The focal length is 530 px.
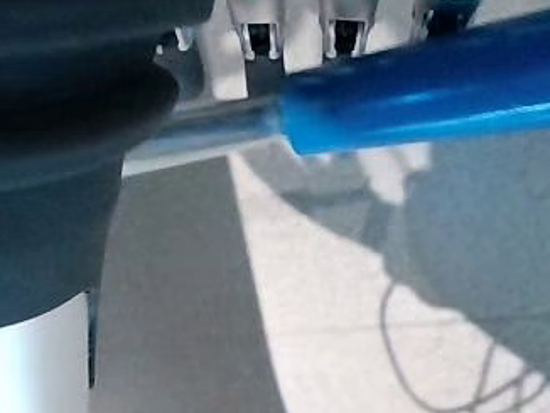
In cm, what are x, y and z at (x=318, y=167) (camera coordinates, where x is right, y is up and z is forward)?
(3.5, 3.1, 43.7)

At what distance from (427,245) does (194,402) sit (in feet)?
0.90

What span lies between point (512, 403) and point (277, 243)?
229mm

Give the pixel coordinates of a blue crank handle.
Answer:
(486,88)

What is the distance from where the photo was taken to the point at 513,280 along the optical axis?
0.41m

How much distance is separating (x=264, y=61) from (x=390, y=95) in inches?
2.25

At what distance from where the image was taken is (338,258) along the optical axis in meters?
0.45

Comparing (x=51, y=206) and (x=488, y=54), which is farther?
(x=488, y=54)

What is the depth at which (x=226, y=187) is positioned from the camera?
1.496 feet

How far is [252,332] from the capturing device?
0.48 metres

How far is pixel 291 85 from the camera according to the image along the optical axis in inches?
6.29

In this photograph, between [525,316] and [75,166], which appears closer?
[75,166]

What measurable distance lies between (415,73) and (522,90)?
0.03 m

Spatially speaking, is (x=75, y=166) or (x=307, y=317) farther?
(x=307, y=317)

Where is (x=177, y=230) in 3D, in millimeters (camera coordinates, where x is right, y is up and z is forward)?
(-87, -22, 476)

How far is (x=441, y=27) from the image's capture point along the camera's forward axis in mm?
153

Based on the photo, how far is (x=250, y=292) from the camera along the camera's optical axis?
473 millimetres

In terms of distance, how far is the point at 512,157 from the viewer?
398 mm
